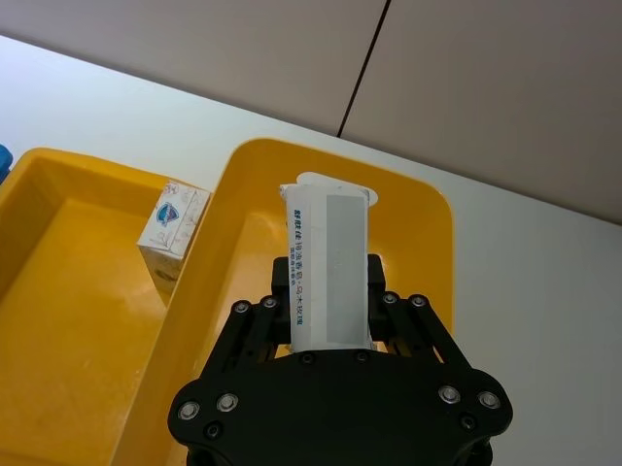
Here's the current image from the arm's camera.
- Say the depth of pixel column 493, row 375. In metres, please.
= 0.406
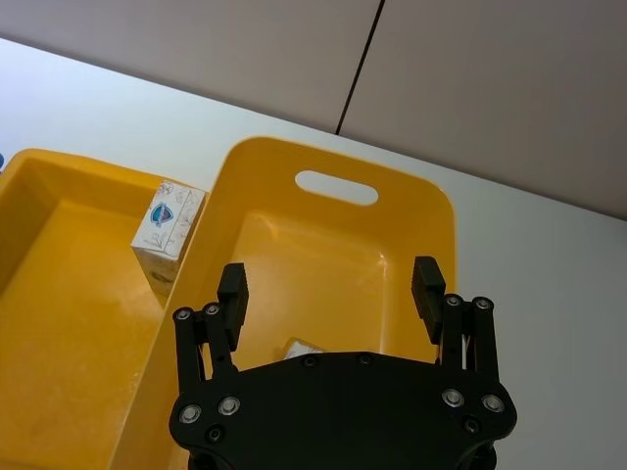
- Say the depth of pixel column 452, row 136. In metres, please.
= 0.465
